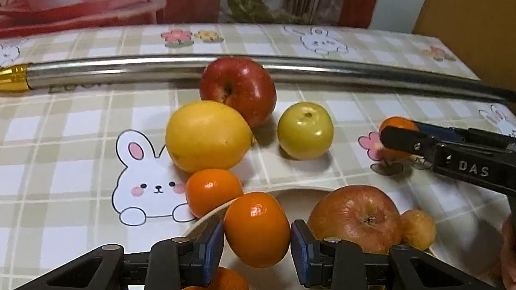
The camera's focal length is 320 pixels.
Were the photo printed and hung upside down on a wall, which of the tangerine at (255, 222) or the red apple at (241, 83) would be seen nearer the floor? the red apple
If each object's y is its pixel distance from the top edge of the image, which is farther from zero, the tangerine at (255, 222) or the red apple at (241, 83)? the tangerine
